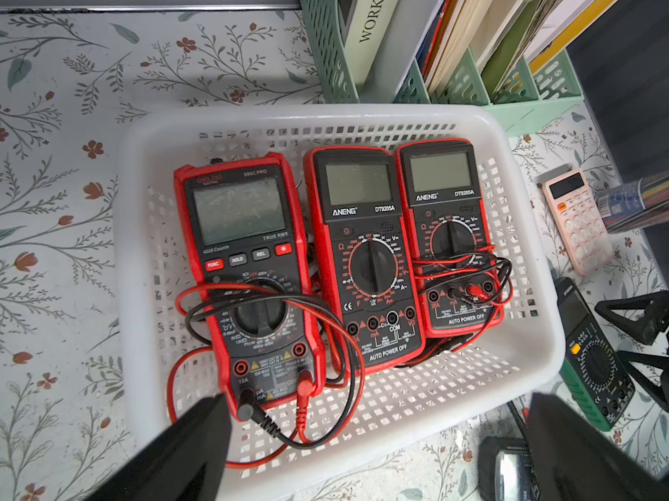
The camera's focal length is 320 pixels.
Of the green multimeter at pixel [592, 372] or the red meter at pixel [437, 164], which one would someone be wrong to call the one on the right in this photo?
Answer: The red meter
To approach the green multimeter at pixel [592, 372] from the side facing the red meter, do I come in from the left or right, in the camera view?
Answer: Left
